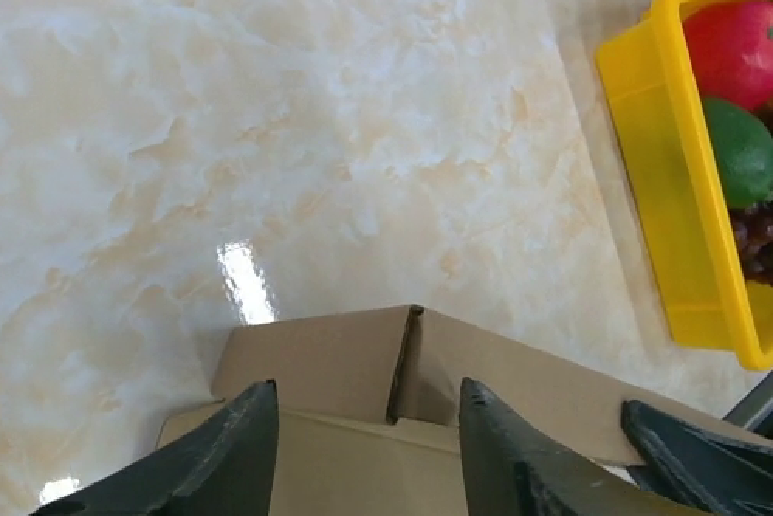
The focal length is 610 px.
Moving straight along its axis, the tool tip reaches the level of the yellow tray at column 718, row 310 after 17.9 cm.
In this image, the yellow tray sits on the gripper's right.
